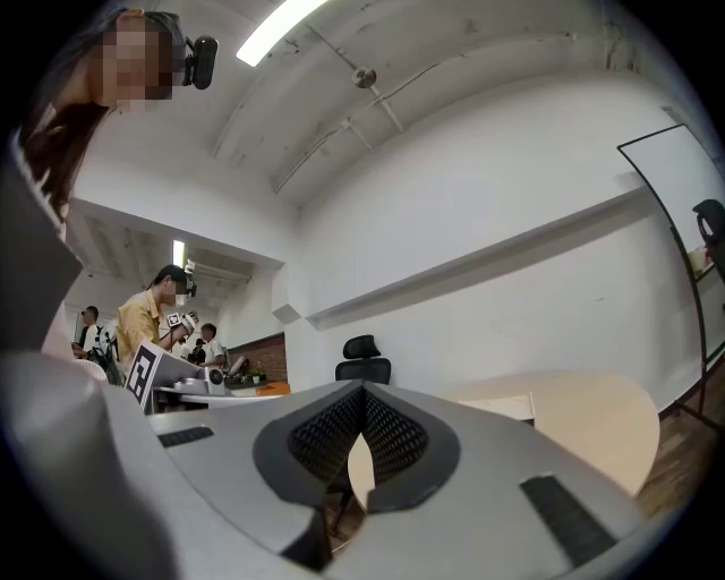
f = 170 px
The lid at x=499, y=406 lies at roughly 0.37 meters from the camera.
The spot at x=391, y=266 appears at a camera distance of 1.17 meters.
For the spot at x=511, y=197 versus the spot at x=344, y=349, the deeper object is the spot at x=344, y=349.
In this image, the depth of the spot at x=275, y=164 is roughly 1.71 meters.
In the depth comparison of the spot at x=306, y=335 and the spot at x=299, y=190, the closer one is the spot at x=306, y=335.
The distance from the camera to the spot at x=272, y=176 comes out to 1.84 meters.
